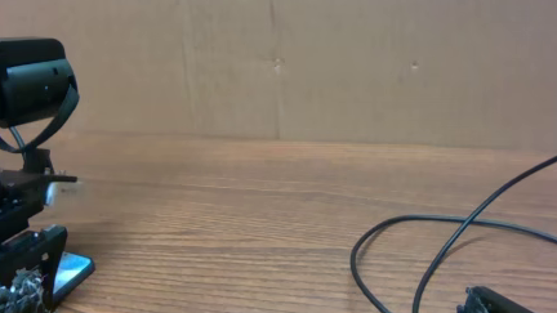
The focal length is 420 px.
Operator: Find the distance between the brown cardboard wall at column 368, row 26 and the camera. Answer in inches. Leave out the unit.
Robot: 22.1
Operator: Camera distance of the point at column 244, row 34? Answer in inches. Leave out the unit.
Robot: 23.9
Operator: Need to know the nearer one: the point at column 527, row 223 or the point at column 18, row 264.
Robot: point at column 18, row 264
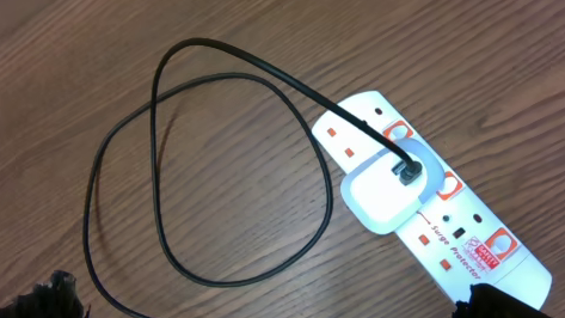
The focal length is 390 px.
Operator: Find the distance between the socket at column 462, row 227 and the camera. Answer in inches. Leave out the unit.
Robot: 10.9
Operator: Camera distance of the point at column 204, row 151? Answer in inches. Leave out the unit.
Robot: 14.3
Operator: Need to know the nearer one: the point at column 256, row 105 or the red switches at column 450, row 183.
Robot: red switches at column 450, row 183
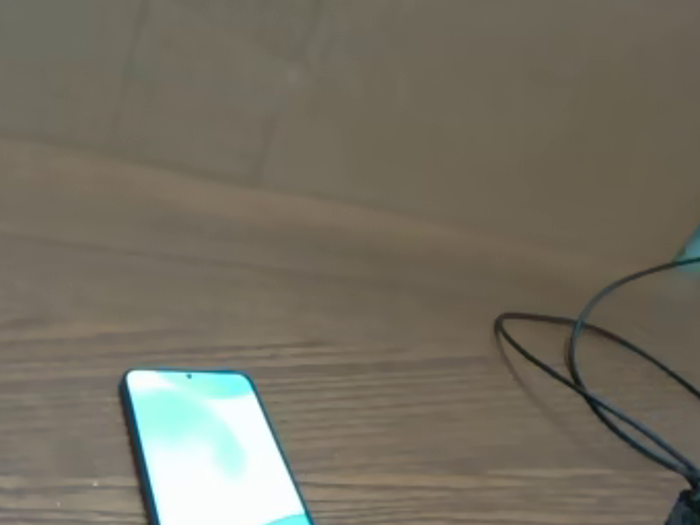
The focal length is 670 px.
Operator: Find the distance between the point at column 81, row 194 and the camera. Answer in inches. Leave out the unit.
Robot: 20.1
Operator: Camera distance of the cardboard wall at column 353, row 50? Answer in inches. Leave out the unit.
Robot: 25.2
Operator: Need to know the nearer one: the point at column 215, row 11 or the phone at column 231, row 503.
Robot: phone at column 231, row 503
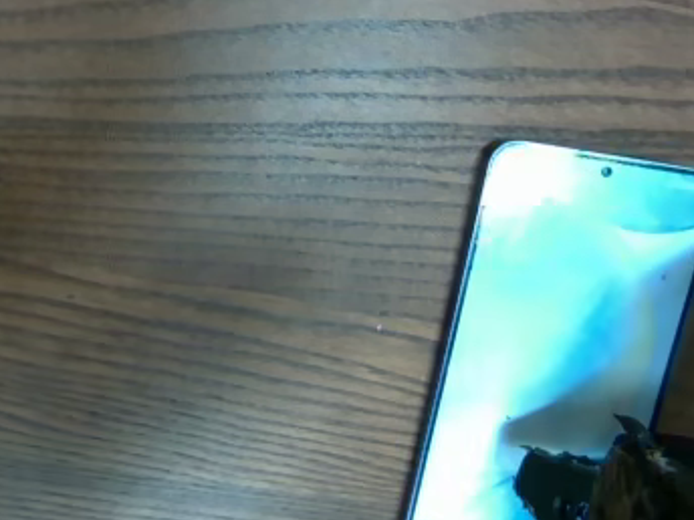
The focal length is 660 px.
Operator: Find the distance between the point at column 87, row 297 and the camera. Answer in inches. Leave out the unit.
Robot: 8.2
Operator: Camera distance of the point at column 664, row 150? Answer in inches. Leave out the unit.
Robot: 9.7
